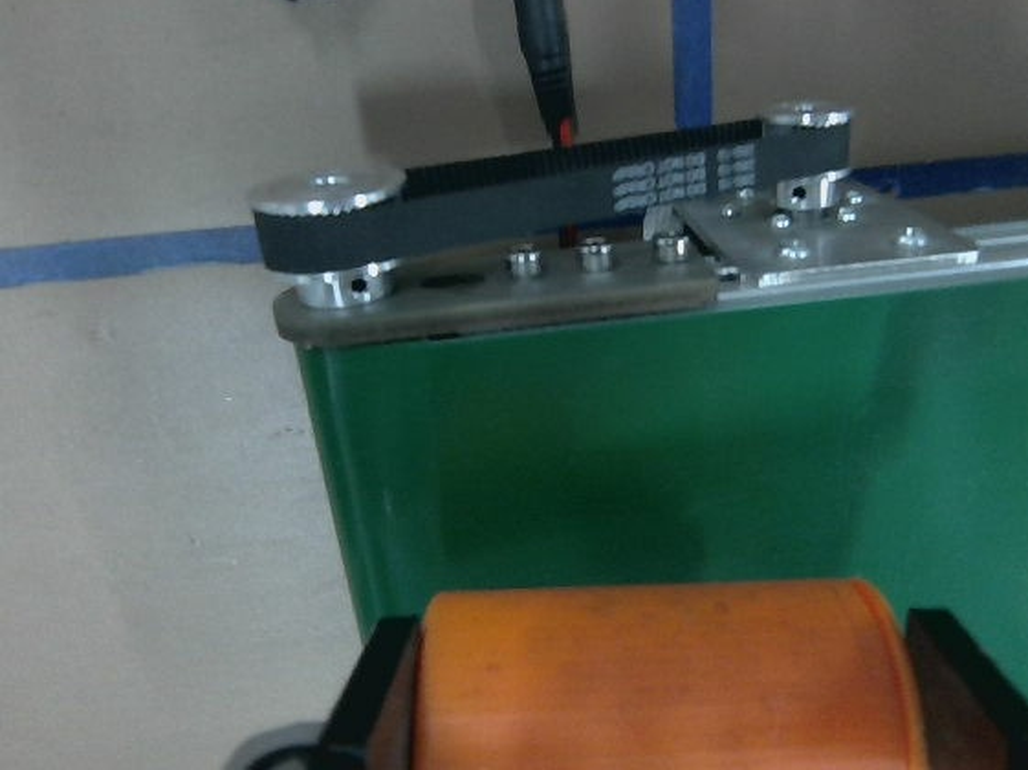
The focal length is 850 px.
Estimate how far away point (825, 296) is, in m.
0.165
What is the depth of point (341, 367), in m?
0.155
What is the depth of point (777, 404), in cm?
17.3
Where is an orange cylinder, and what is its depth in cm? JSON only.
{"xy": [730, 677], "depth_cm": 13.3}
